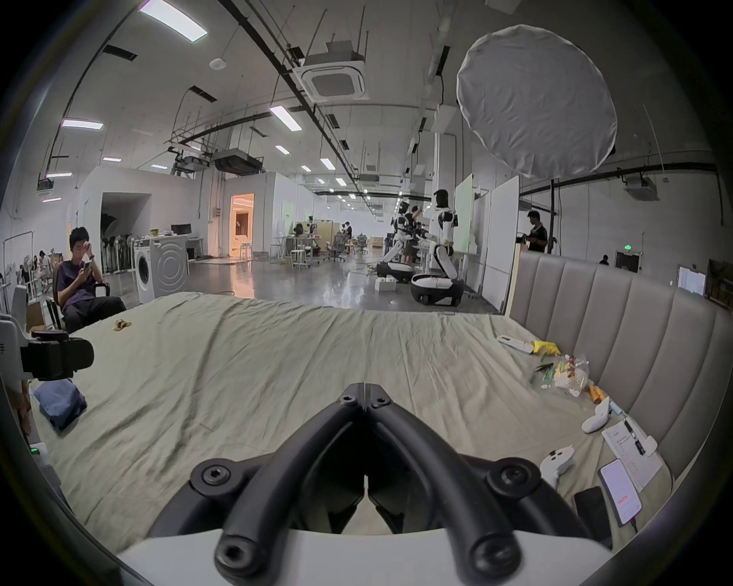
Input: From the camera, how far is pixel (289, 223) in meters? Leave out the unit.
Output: 6.78
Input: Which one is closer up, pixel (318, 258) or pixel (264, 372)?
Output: pixel (264, 372)
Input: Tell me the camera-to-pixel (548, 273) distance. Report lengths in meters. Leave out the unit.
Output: 0.66
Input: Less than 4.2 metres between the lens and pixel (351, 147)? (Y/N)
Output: N
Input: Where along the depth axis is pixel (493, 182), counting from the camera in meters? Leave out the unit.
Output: 5.71
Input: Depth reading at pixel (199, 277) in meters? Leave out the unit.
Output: 3.76
